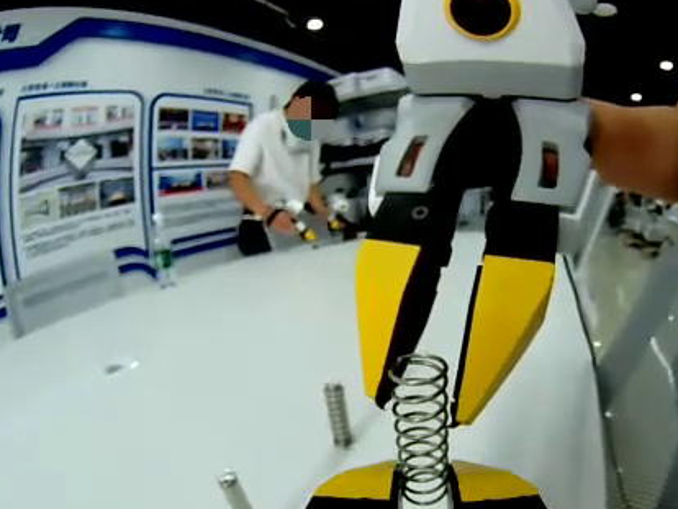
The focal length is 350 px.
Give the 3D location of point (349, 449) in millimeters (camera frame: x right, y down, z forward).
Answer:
(3, 153, 245)

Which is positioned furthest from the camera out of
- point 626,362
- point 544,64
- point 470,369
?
point 626,362

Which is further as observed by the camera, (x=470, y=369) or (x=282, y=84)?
(x=282, y=84)

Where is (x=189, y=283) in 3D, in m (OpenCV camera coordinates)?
(-0.465, 0.076, 0.996)

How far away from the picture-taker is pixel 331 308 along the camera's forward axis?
0.615 meters

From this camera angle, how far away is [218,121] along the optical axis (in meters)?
2.513

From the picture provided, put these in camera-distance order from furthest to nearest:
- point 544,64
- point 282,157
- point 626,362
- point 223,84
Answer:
point 223,84
point 282,157
point 626,362
point 544,64

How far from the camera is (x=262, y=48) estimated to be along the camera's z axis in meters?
2.722

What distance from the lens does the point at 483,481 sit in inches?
2.92

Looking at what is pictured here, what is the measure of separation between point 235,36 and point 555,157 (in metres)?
3.137

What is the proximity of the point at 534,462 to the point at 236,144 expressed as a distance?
290.0 centimetres

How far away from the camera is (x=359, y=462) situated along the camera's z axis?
8.96 inches

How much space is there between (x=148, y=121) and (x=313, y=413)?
2428 mm

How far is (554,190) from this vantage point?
0.092 metres

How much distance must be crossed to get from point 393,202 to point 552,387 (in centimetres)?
29.2

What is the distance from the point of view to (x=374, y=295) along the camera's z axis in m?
0.098

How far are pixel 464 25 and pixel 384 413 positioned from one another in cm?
29.5

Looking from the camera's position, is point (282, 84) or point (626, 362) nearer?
point (626, 362)

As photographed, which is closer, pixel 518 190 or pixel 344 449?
pixel 518 190

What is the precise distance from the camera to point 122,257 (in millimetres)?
1989

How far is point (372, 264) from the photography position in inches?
4.06

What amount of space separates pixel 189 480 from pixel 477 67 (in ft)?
1.051

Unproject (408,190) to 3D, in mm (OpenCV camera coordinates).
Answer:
(23, -22, 115)
